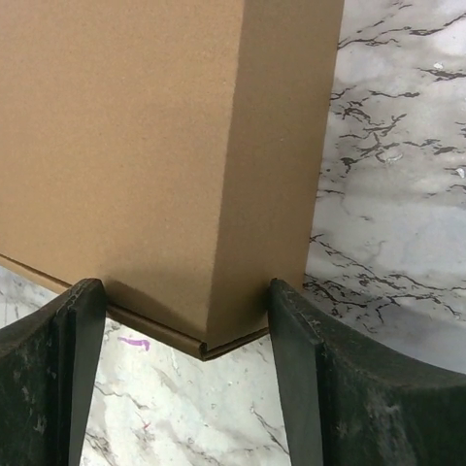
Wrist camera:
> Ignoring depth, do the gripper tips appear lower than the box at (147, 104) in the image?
yes
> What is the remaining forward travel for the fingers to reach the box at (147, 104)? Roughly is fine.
4 cm
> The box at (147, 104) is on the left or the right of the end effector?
left
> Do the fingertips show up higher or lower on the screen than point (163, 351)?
higher
